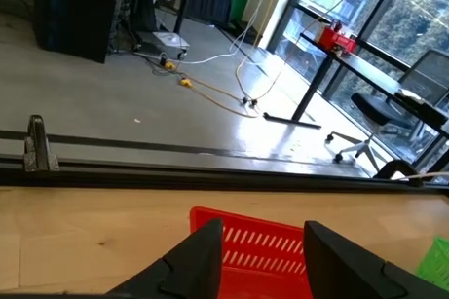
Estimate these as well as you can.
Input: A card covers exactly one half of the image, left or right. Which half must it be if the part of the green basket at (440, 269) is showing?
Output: Left
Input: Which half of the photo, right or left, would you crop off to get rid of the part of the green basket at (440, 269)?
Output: Right
